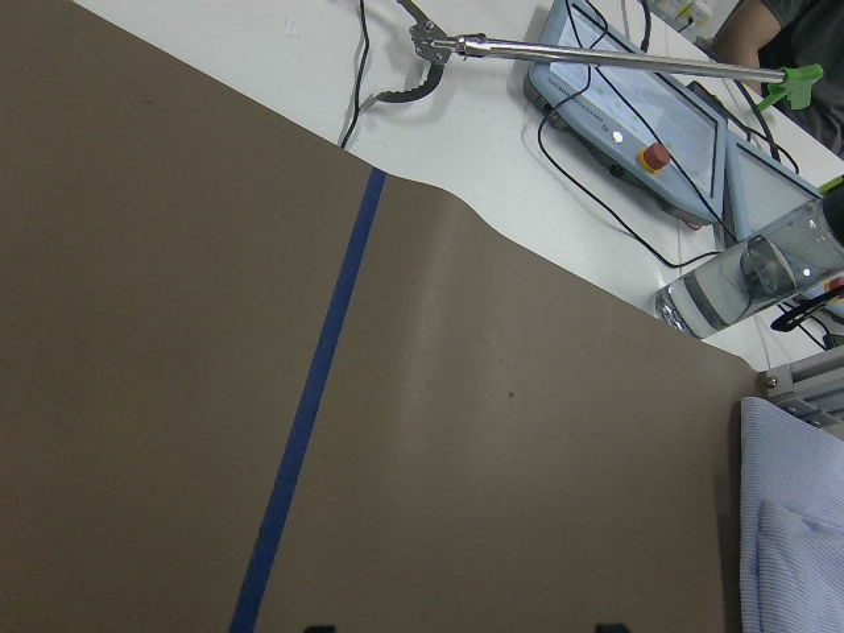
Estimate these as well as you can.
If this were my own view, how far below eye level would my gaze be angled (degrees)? 51 deg.
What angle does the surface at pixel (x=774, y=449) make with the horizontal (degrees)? 10 deg.
